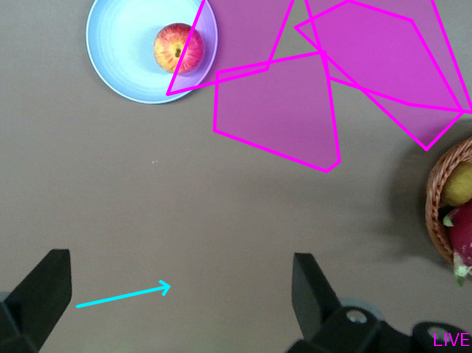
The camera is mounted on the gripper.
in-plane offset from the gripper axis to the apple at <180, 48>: left: 3 centimetres, then up: 15 centimetres
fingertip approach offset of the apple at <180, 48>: 37 centimetres
